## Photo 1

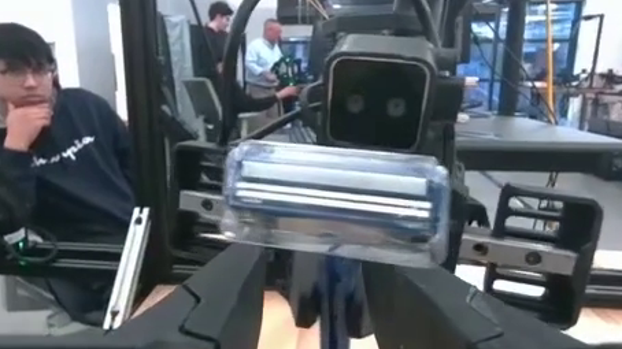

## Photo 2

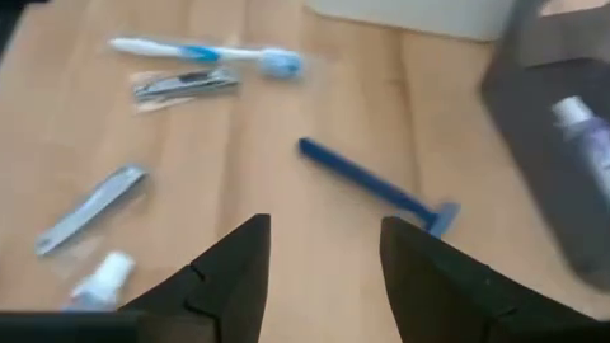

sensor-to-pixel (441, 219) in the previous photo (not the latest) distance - 8.1 centimeters
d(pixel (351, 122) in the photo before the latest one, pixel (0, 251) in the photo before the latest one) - 60.4 centimeters
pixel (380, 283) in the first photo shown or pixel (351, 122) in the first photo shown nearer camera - pixel (380, 283) in the first photo shown
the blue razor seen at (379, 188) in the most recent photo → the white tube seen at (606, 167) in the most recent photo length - 15.3 centimeters
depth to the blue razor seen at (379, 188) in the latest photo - 27.2 centimeters
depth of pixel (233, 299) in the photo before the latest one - 7.0 centimeters
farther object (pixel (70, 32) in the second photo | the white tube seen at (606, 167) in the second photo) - pixel (70, 32) in the second photo
